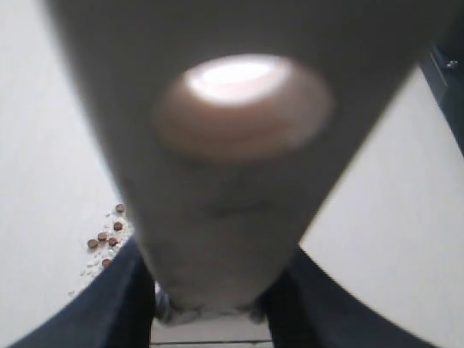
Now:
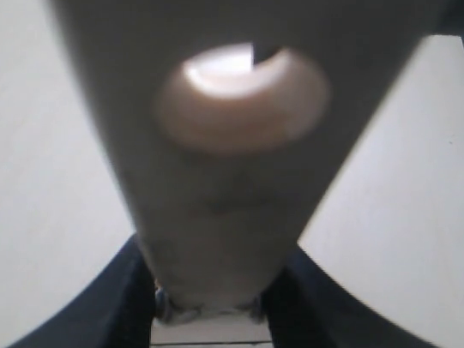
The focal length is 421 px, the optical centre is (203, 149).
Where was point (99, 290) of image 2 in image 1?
on the gripper
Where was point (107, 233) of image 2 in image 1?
[60, 236]
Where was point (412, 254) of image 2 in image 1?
[362, 188]
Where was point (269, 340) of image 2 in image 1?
moved
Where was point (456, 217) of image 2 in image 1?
[398, 144]
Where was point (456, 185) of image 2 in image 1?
[394, 114]
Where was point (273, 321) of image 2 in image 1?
on the gripper
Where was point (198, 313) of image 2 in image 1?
moved
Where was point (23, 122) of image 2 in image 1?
out of view
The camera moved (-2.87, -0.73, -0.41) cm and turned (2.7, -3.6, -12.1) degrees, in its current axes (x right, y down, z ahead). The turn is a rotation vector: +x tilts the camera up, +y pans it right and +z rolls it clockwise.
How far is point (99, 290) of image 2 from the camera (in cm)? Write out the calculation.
Same point in image 1: it moves with the camera, so can't triangulate
Depth: about 8.6 cm
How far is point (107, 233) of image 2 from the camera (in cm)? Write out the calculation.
Same point in image 1: (60, 236)
Lens distortion: small
With the camera's turn undone = (60, 236) rotated by (-2.7, 3.6, 12.1) degrees = (71, 226)
Disparity in x = 71 - 107 = -36 px
Pixels from centre = 71 - 203 = -132 px
Depth = (focal length * move right - pixels from centre * move ahead) / disparity = (421 * (-2.87) - (-132) * (-0.41)) / (-36) = (-1208.27 - 54.12) / (-36) = -1262.39 / (-36) = 35.1 cm
